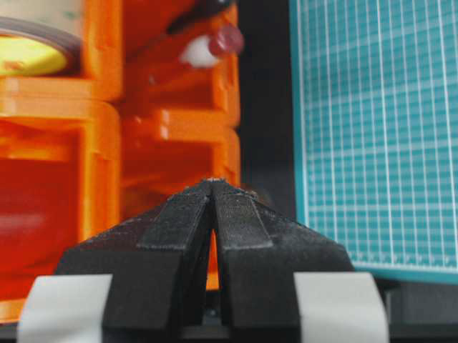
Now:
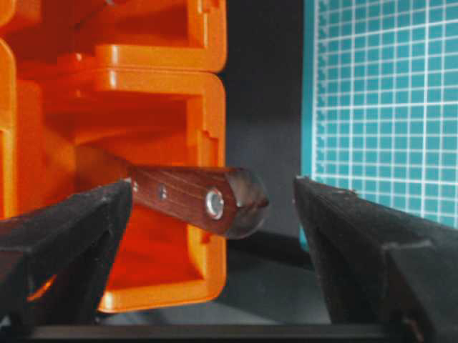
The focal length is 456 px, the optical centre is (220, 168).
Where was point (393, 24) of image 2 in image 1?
[358, 93]
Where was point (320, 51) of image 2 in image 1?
[306, 114]
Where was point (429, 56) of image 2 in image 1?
[386, 115]
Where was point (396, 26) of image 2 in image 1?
[360, 94]
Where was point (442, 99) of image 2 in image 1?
[397, 146]
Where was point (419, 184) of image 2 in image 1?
[386, 211]
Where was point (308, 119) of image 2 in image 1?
[300, 165]
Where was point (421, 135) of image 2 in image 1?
[384, 173]
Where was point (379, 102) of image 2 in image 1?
[352, 150]
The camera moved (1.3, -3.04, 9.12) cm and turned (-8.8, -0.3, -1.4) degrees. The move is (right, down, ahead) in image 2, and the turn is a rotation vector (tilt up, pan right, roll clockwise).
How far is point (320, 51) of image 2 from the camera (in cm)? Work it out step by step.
In image 1: (306, 114)
Lens distortion: small
With the camera's turn undone = (306, 114) rotated by (8.8, 0.3, 1.4) degrees = (313, 43)
Parallax in y = 43 - 51 = -8 px, too small to triangulate
Depth by eye ≈ 33.9 cm
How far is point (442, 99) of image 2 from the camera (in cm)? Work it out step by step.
In image 1: (397, 146)
Lens distortion: small
With the camera's turn undone = (397, 146) rotated by (8.8, 0.3, 1.4) degrees = (404, 79)
Parallax in x = 404 - 442 = -38 px
Pixels from centre = 404 - 220 = 184 px
Depth = (focal length * move right - pixels from centre * move ahead) / parallax = (456 * 1.3 - 184 * 9.12) / (-38) = (592.8 - 1678.08) / (-38) = -1085.28 / (-38) = 28.6 cm
